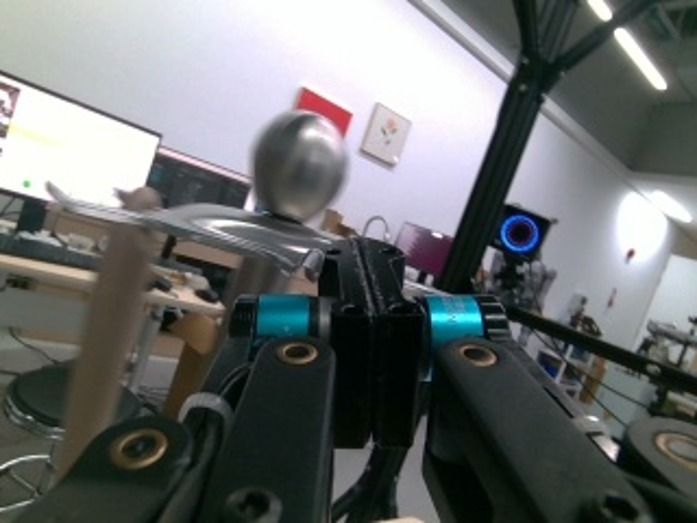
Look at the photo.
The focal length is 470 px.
Q: Tell me how wide the ball @ (x=299, y=164) is. Answer in millimeters. Leave out the unit.
A: 30
Q: Checking: how far is the ball @ (x=299, y=164) from my camera right now (millimeters)? Leave out the unit.
A: 146
